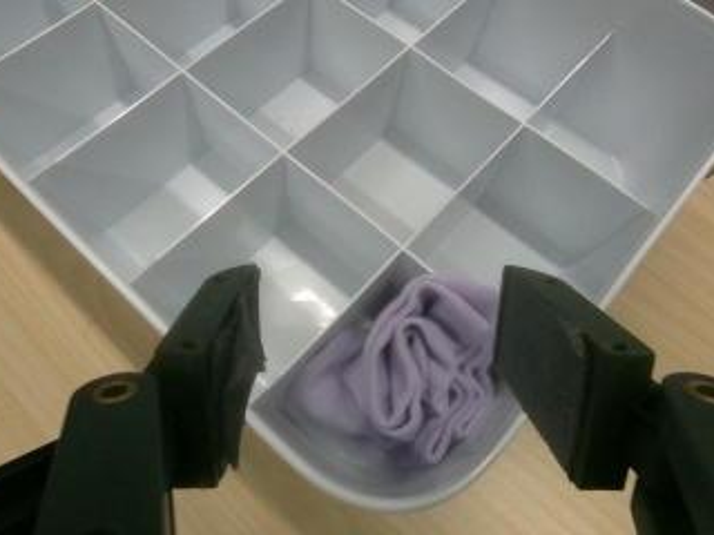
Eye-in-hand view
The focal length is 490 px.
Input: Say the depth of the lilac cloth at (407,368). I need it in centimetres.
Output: 16.1cm
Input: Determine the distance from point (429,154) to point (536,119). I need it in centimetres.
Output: 5.5cm
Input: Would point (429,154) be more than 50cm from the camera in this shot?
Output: no
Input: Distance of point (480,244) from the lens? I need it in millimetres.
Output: 244mm
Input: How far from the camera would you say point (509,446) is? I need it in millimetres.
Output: 207mm
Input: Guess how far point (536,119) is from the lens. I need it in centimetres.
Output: 22.9cm
